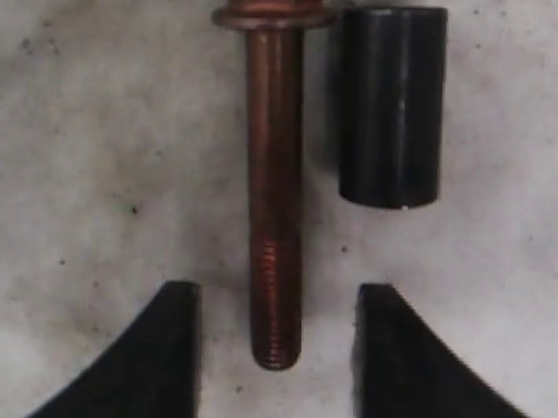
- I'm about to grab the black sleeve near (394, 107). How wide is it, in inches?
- 0.7 in
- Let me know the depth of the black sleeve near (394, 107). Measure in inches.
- 4.4 in
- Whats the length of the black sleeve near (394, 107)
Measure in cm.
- 3.4 cm
